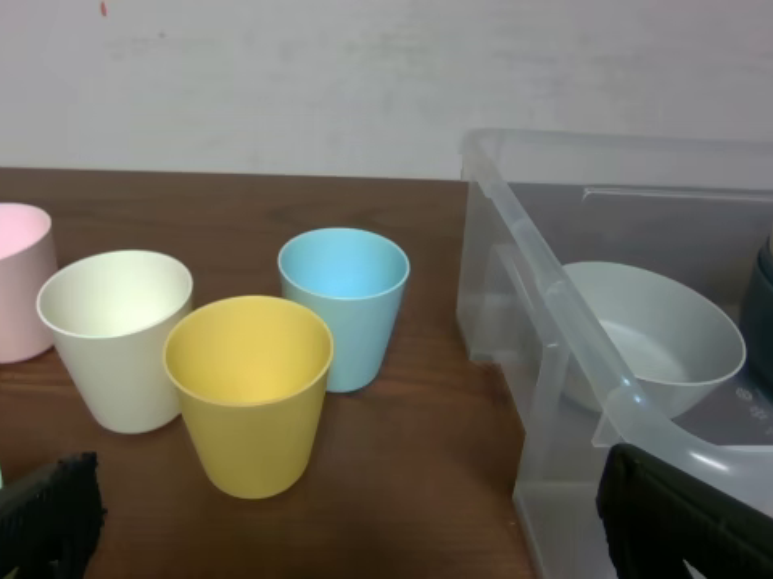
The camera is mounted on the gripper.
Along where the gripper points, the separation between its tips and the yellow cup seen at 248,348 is 7 in.
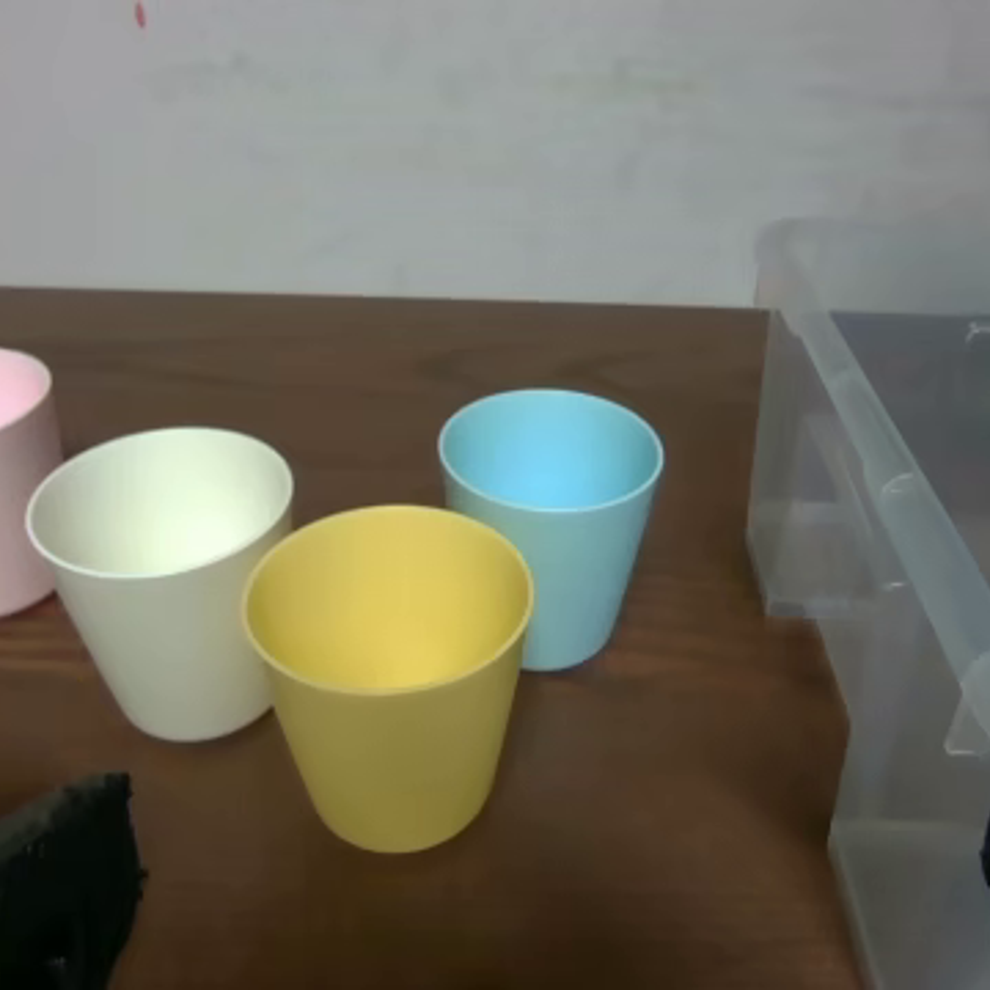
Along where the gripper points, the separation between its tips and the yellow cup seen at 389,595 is 7 in.
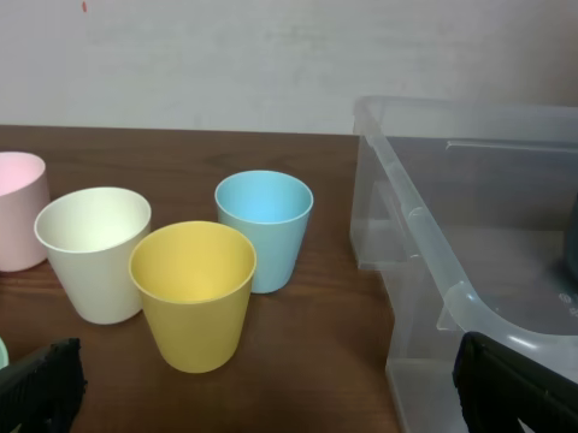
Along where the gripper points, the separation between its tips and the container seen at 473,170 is 11 in.
